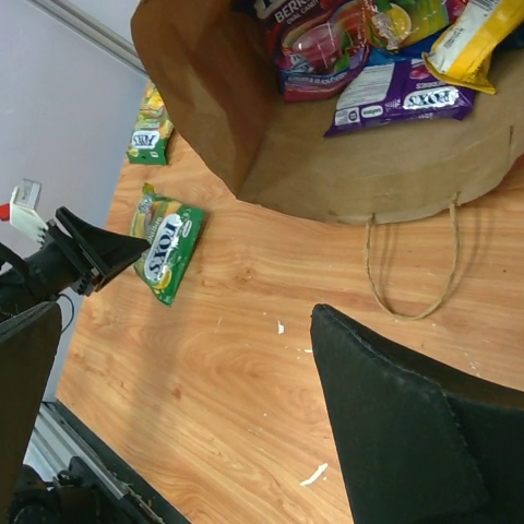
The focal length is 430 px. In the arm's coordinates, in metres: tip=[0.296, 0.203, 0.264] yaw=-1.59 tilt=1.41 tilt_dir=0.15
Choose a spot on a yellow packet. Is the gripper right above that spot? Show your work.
Yellow packet: pixel (459, 59)
Spot straight below the gripper: (449, 395)
Error right in the image ≈ 0.084 m
Error up in the image ≈ 0.228 m
Image right, in the arm's axes = (cos(yaw), sin(yaw)) = (cos(-1.59), sin(-1.59)) = (-0.019, -1.000)
Image up, in the arm's axes = (-sin(yaw), cos(yaw)) = (1.000, -0.019)
Move = error right × image right + error up × image up = 0.084 × (-0.019, -1.000) + 0.228 × (1.000, -0.019) = (0.226, -0.088) m
Target = tip + move = (0.296, 0.203) + (0.226, -0.088) = (0.522, 0.115) m
Distance to move = √(0.226² + (-0.088)²) = 0.243 m
Lined up (within 0.02 m)? 0.243 ≥ 0.02, so no
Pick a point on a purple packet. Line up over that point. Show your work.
Purple packet: pixel (397, 92)
Spot straight below the gripper: (449, 395)
Error right in the image ≈ 0.030 m (measured in the arm's xy plane; from this camera angle, the point appears left of the landing spot)
Error up in the image ≈ 0.258 m
Image right, in the arm's axes = (cos(yaw), sin(yaw)) = (cos(-1.59), sin(-1.59)) = (-0.019, -1.000)
Image up, in the arm's axes = (-sin(yaw), cos(yaw)) = (1.000, -0.019)
Move = error right × image right + error up × image up = 0.030 × (-0.019, -1.000) + 0.258 × (1.000, -0.019) = (0.257, -0.035) m
Target = tip + move = (0.296, 0.203) + (0.257, -0.035) = (0.553, 0.168) m
Distance to move = √(0.257² + (-0.035)²) = 0.259 m
Already lined up (within 0.02 m)? 0.259 ≥ 0.02, so no
